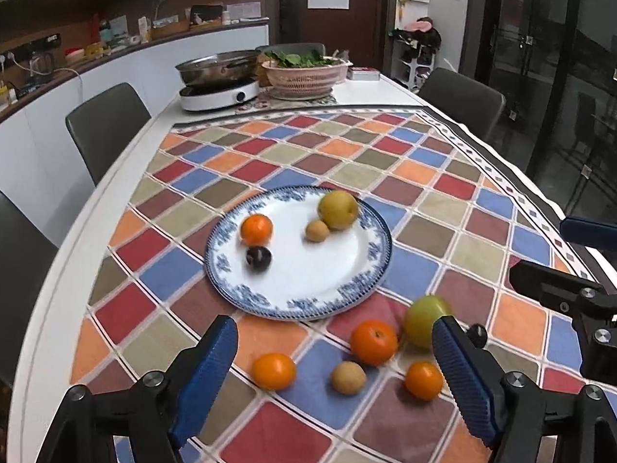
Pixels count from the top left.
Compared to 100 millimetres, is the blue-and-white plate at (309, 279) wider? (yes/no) yes
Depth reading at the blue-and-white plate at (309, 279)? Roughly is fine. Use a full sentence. The blue-and-white plate at (309, 279) is at a depth of 316 millimetres.
